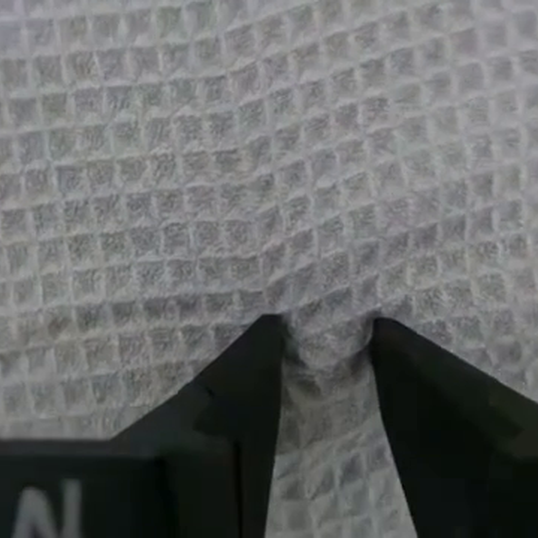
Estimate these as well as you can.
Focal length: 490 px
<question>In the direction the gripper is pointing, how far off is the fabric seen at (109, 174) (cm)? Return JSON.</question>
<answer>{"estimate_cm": 0.9}</answer>
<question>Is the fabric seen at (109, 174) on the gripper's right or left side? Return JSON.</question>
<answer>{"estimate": "left"}</answer>
